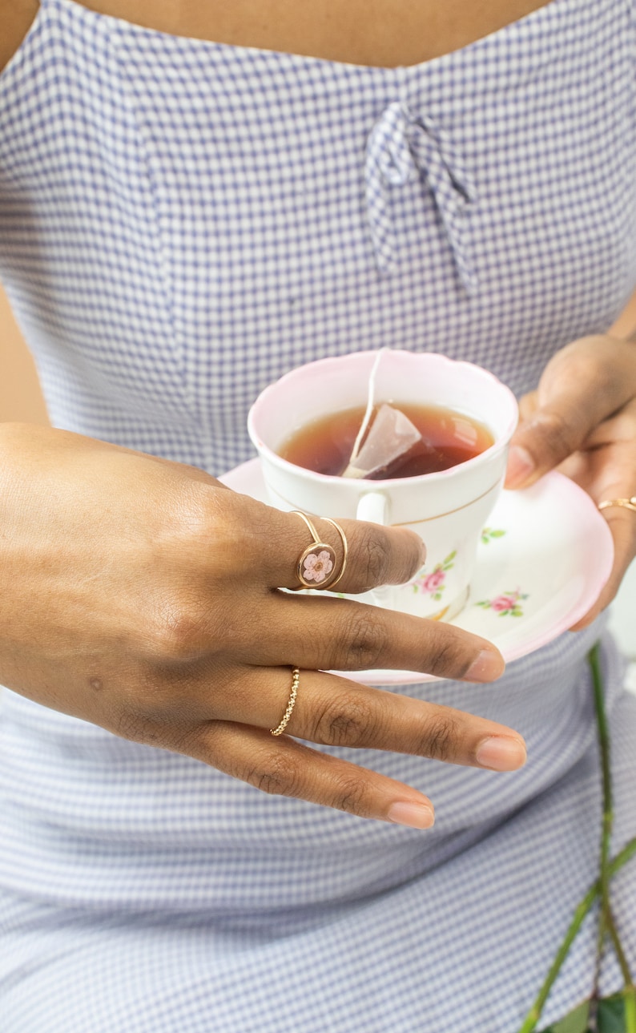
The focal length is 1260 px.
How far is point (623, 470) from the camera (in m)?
0.483
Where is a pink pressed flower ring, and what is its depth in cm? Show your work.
Location: (320, 558)
Edges: (320, 588), (322, 518)
Size in the image = sqrt((322 - 320)^2 + (588 - 518)^2) = 70 px
Physical size: about 2.0 cm
Distance from the camera = focal length * physical size / size in the image = 1260 * 2.0 / 70 = 36.0 cm
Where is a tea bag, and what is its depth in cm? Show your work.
Location: (383, 442)
Edges: (352, 476), (407, 417)
Size in the image = sqrt((407 - 352)^2 + (476 - 417)^2) = 81 px
Physical size: about 2.7 cm
Distance from the camera = focal length * physical size / size in the image = 1260 * 2.7 / 81 = 42.0 cm
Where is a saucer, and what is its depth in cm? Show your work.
Location: (514, 567)
Edges: (223, 481), (610, 570)
Size in the image = sqrt((610 - 223)^2 + (570 - 481)^2) = 397 px
Physical size: about 14.0 cm
Distance from the camera = focal length * physical size / size in the image = 1260 * 14.0 / 397 = 44.4 cm
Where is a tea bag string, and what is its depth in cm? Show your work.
Location: (368, 407)
Edges: (350, 465), (381, 349)
Size in the image = sqrt((381 - 350)^2 + (465 - 349)^2) = 120 px
Physical size: about 4.0 cm
Distance from the camera = focal length * physical size / size in the image = 1260 * 4.0 / 120 = 42.0 cm
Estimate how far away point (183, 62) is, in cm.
46.2
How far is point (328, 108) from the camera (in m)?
0.476
